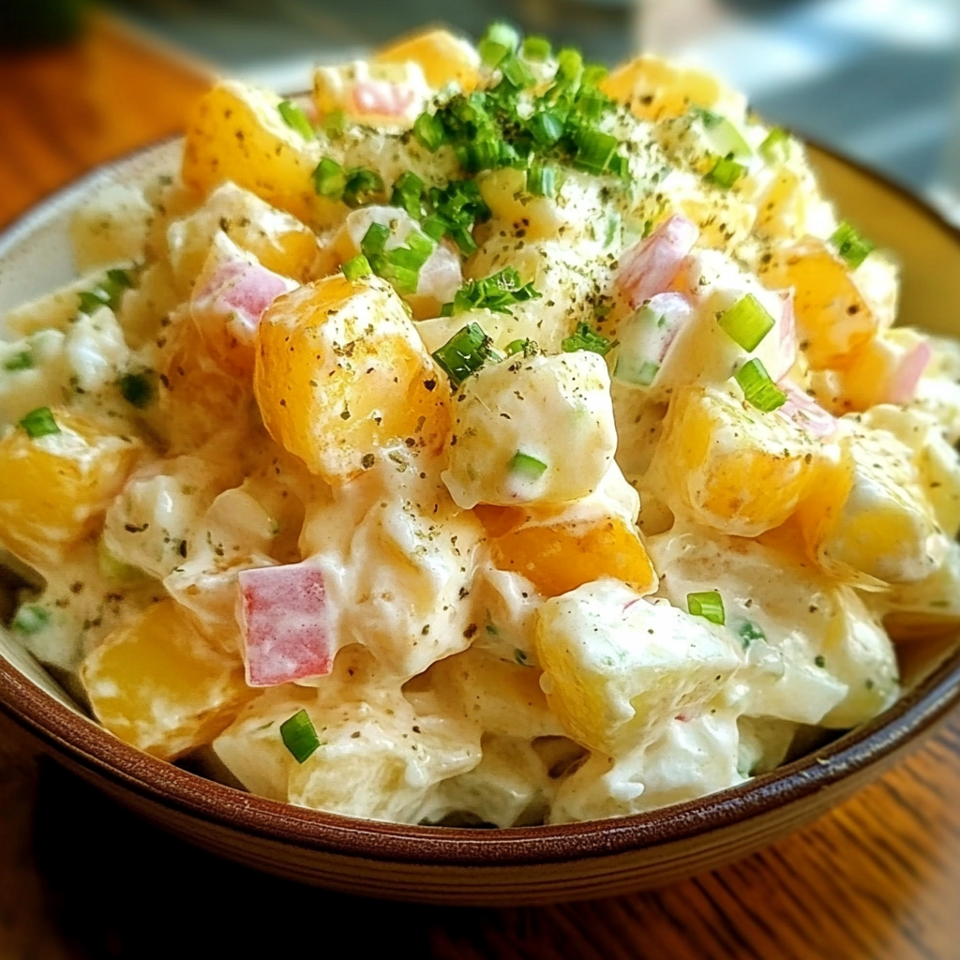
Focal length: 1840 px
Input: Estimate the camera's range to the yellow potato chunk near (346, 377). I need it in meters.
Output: I'd estimate 0.245 meters.
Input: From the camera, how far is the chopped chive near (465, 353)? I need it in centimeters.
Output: Close to 25.3 centimeters.
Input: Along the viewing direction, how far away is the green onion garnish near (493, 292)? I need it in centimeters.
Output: Its depth is about 26.0 centimeters.
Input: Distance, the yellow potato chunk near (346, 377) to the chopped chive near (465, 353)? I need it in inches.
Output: roughly 0.7 inches
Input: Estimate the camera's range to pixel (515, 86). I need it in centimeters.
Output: The camera is 29.5 centimeters from pixel (515, 86).
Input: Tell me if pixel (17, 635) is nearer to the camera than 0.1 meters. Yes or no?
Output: No.
